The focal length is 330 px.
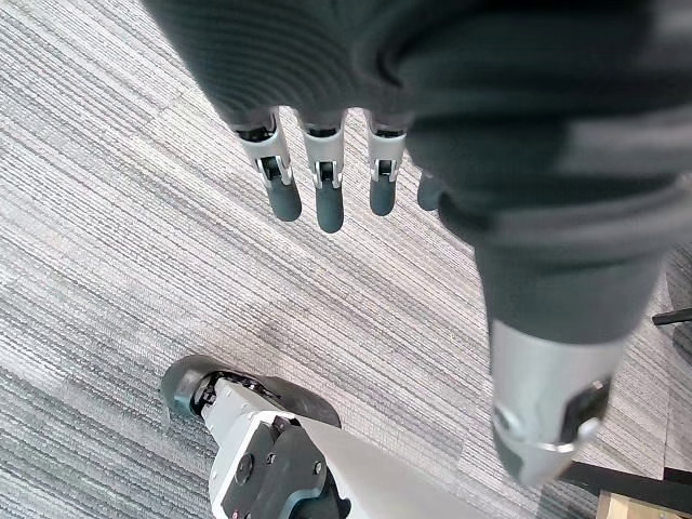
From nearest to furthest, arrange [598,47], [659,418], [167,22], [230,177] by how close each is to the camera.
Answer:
[598,47] → [167,22] → [230,177] → [659,418]

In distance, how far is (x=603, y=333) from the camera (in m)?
0.048

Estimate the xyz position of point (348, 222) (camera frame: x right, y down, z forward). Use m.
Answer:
(-0.009, -0.064, 0.453)

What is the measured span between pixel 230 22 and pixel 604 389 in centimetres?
9.4

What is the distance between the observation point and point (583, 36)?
3.3 cm

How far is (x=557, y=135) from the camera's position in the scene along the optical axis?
0.035 m

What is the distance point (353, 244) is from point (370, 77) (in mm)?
386

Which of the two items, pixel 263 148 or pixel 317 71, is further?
pixel 263 148

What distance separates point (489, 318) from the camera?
6.4 centimetres

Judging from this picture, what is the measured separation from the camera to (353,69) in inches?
2.43

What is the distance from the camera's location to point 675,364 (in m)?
0.600

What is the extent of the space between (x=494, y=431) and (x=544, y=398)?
0.064 ft

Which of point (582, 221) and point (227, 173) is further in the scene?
point (227, 173)

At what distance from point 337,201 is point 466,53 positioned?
0.126 metres

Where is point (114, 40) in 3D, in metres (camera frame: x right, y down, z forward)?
(-0.299, -0.282, 0.402)

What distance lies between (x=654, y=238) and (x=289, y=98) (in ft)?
0.236

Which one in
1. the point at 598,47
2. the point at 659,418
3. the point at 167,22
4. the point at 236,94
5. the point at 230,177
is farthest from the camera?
the point at 659,418

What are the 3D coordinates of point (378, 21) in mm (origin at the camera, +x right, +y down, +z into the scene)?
(4, -36, 47)

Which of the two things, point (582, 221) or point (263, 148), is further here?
point (263, 148)

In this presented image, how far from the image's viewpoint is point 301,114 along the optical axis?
0.285 feet

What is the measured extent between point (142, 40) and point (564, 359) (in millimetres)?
562

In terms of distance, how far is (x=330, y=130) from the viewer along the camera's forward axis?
0.371 feet

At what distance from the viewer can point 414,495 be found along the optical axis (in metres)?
0.103
